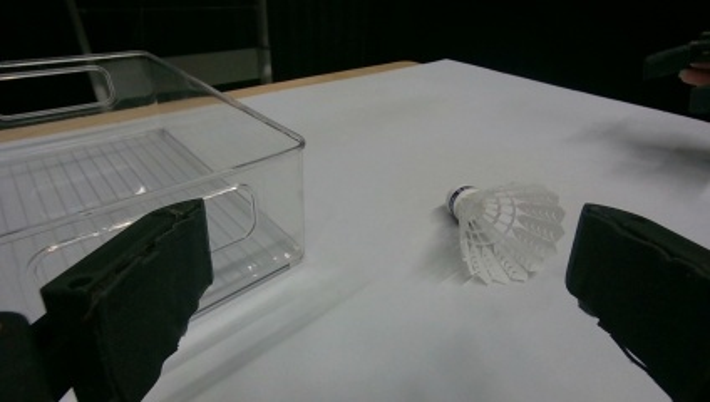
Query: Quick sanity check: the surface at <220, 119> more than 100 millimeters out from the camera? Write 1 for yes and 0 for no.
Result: 1
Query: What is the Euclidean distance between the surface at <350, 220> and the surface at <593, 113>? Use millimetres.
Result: 440 millimeters
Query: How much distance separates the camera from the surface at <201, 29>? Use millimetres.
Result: 1128 millimeters
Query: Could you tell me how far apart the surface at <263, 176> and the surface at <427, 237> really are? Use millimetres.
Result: 129 millimeters
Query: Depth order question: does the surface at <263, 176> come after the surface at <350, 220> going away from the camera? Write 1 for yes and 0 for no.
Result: 0
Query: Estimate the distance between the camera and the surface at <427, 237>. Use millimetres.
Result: 253 millimeters
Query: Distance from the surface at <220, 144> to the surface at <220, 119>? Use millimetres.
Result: 23 millimeters
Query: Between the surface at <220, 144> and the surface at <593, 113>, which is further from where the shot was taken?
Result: The surface at <593, 113>
